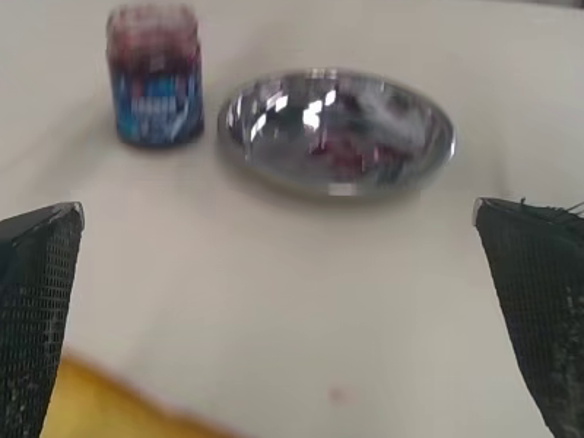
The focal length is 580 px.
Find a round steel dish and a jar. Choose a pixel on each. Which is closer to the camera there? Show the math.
Round steel dish: at (316, 130), depth ≈ 37.2 cm
Jar: at (154, 48), depth ≈ 32.7 cm
Compare the depths: 32.7 < 37.2
Closer: jar
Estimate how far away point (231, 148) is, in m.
0.332
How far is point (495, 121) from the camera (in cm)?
39.6
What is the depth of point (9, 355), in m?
0.070
